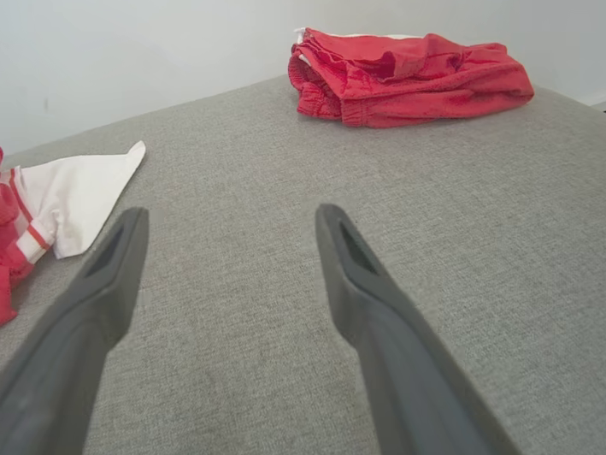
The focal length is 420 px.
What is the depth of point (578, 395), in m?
0.151
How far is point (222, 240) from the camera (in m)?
0.244
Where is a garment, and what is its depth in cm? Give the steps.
Position in the image: (380, 82)
Edge pixels: (288, 75), (532, 87)
Size in pixels = sqrt((532 - 288)^2 + (87 - 75)^2) = 244 px
Real size: about 18.8 cm
Depth = focal length * real size / size in pixels = 420 * 18.8 / 244 = 32.4 cm
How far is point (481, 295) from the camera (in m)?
0.190
